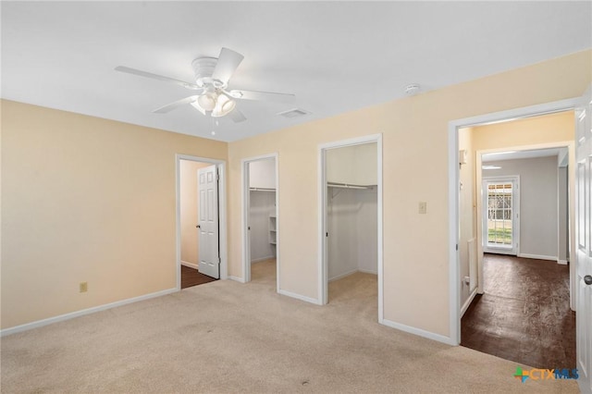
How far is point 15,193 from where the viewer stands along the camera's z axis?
3.01 meters

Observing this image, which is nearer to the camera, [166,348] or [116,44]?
[116,44]

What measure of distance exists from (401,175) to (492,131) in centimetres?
193

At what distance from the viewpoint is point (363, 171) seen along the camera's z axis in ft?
17.3

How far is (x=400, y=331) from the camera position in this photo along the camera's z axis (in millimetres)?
2951

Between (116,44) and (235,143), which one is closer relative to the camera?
(116,44)

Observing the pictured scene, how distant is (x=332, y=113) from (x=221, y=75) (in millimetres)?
1860

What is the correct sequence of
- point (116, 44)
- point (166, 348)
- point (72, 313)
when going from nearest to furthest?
1. point (116, 44)
2. point (166, 348)
3. point (72, 313)

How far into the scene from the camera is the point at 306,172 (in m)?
3.91

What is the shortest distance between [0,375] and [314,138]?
12.2 ft

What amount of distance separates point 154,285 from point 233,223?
1546 mm

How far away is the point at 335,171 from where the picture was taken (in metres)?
4.80

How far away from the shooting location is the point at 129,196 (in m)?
3.88

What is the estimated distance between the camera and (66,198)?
3.34 meters

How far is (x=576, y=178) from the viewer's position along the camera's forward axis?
2221 mm

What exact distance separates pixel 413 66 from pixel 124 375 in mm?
3366

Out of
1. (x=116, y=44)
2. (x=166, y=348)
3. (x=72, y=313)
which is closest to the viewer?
(x=116, y=44)

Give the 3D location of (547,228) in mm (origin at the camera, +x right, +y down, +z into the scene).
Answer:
(5907, 751, 6715)

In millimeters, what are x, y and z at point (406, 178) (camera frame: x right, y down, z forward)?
(1158, -189, 2990)

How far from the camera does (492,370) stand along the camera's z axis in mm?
2252

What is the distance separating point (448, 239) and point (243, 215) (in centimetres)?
316

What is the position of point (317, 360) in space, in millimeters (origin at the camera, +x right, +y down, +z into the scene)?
(185, 1387, 2426)

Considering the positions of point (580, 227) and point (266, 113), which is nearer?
point (580, 227)
